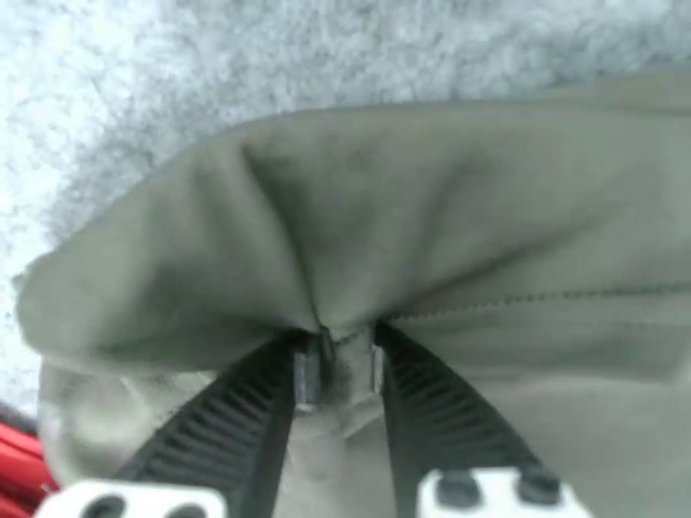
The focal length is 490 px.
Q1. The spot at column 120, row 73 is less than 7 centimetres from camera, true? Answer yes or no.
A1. No.

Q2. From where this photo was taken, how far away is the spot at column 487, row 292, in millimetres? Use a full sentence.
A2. The spot at column 487, row 292 has a depth from the camera of 114 millimetres.

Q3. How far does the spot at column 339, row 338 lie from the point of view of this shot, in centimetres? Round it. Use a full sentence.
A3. The z-distance from the camera to the spot at column 339, row 338 is 12 centimetres.

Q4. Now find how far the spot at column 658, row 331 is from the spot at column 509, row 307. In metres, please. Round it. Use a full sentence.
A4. A straight line from the spot at column 509, row 307 to the spot at column 658, row 331 would be 0.04 metres long.

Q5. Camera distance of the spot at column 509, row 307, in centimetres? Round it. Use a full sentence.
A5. Measured from the camera, the spot at column 509, row 307 is 11 centimetres away.

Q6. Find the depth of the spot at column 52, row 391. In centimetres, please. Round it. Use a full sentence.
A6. In camera coordinates, the spot at column 52, row 391 has a depth of 12 centimetres.

